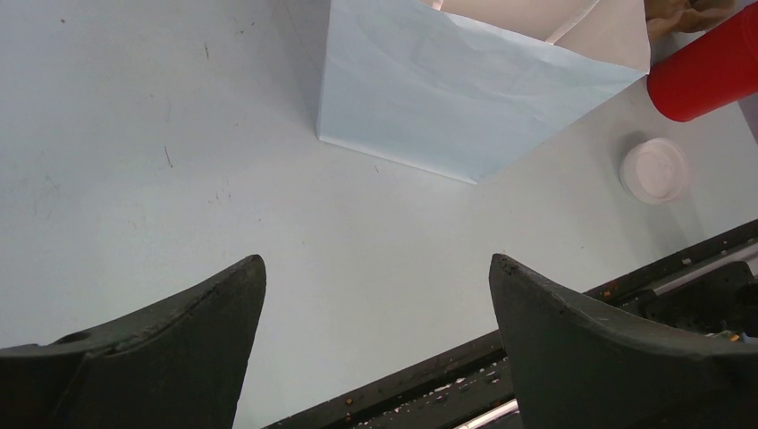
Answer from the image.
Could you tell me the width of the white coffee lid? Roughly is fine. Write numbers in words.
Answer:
Ninety-nine millimetres.
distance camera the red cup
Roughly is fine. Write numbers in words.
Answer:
Five hundred twenty-four millimetres.
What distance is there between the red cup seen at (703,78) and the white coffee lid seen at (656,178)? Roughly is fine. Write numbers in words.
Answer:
One hundred forty-seven millimetres.
